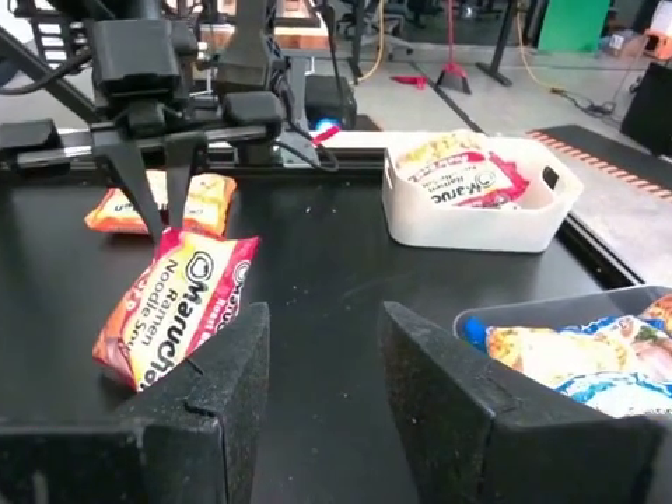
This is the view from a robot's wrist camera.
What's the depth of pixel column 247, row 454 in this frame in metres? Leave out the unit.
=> 0.077
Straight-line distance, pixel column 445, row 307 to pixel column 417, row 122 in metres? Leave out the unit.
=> 2.837
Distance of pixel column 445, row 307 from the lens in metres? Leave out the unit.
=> 0.440
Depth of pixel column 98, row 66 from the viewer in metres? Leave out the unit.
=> 0.243
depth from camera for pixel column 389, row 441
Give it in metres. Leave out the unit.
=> 0.320
